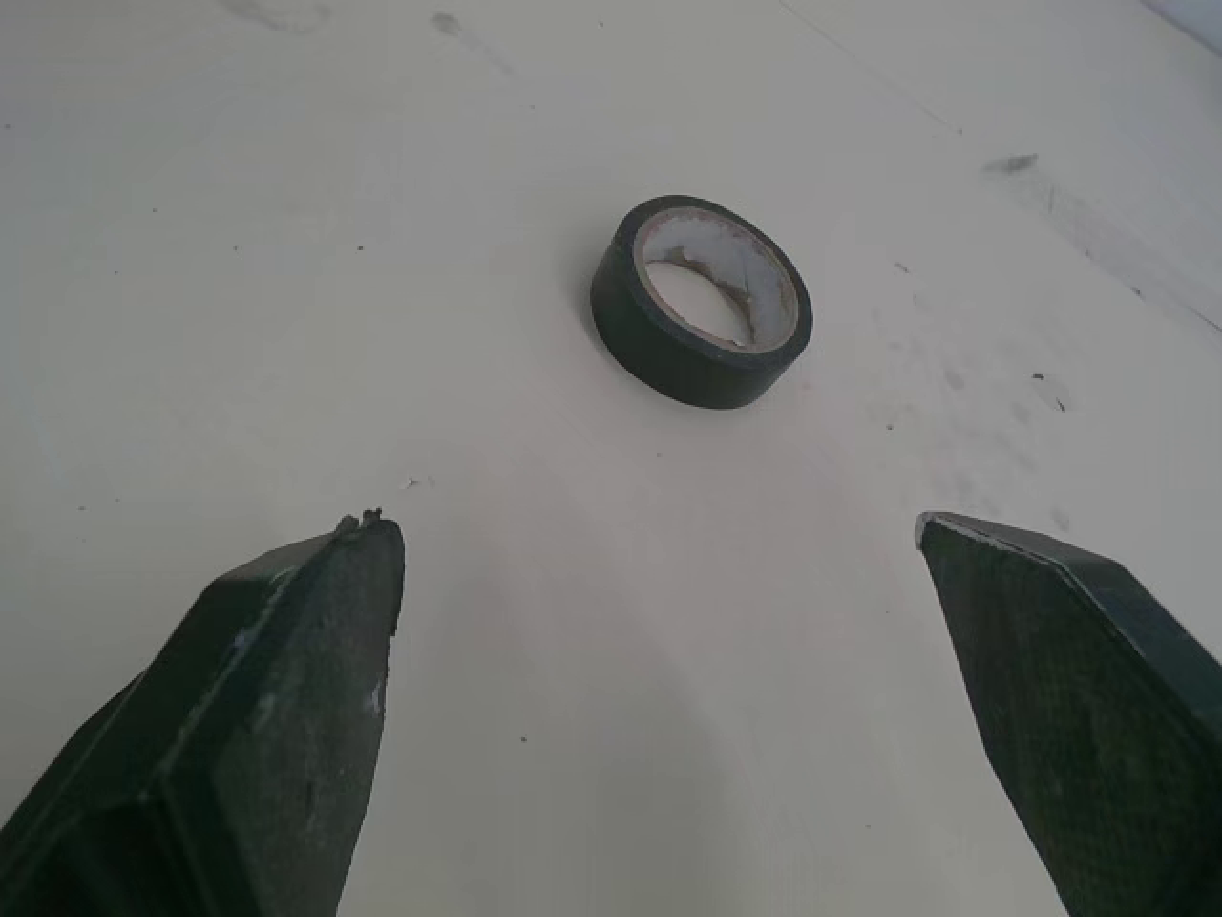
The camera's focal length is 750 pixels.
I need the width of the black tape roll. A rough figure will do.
0.05 metres
